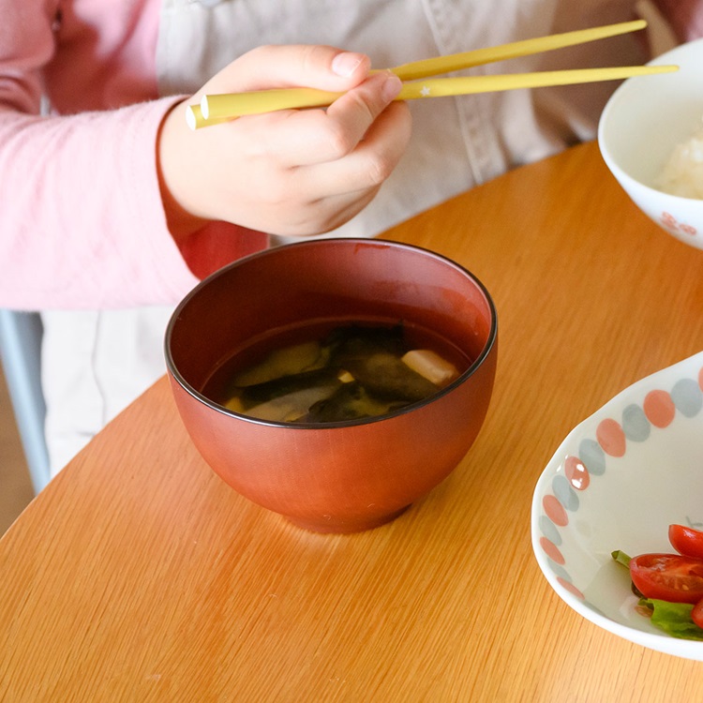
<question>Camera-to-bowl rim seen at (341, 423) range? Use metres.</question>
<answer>0.391m</answer>
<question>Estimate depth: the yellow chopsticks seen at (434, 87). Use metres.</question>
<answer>0.462m</answer>
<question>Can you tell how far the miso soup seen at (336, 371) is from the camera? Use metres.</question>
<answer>0.457m</answer>
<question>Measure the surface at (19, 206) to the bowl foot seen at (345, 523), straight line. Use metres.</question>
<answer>0.235m</answer>
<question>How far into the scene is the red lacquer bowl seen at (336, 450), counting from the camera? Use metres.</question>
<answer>0.394m</answer>
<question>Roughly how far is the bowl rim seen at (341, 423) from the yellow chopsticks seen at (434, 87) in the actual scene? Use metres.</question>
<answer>0.139m</answer>
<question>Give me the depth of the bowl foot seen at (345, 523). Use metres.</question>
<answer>0.429m</answer>
